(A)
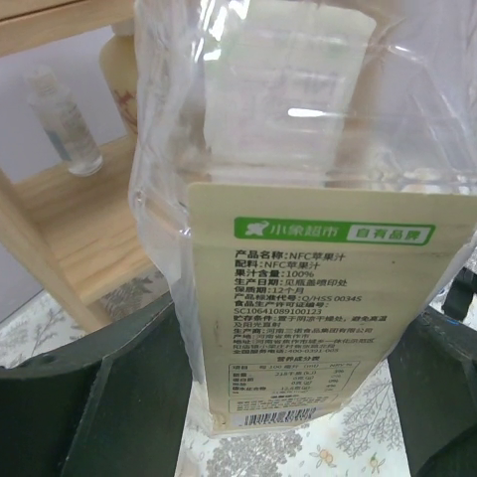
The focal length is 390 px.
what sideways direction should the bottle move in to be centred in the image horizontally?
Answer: Right.
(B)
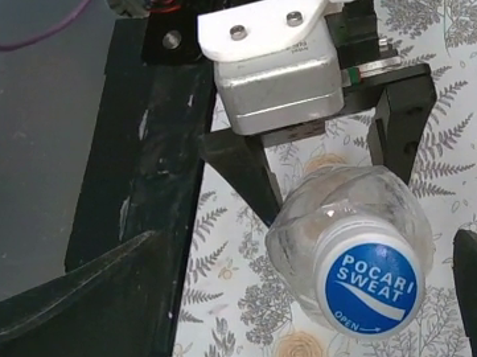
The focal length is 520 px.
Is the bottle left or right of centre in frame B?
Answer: Right.
